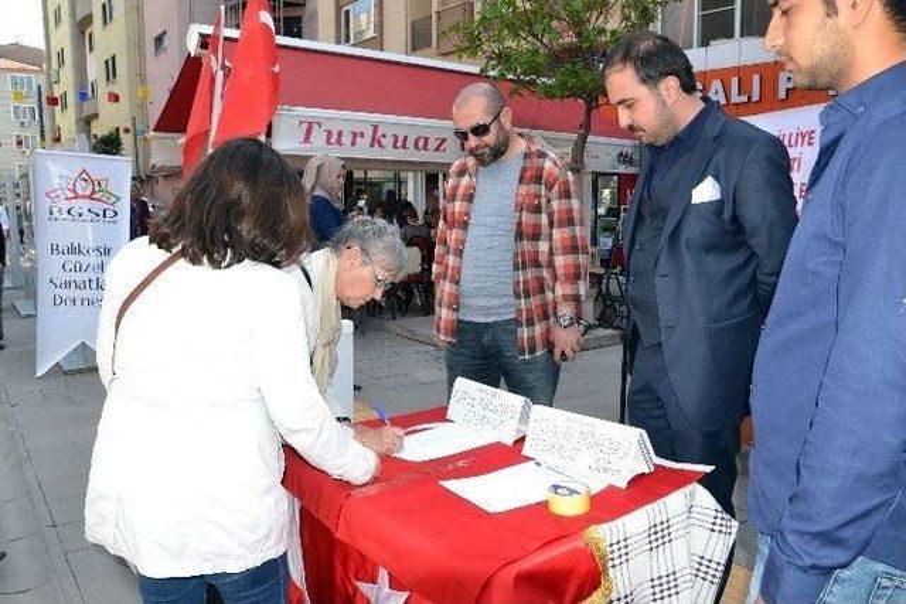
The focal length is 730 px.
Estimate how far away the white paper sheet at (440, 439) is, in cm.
212.2
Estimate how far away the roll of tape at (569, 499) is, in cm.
159.7
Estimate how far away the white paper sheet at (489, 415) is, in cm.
220.3
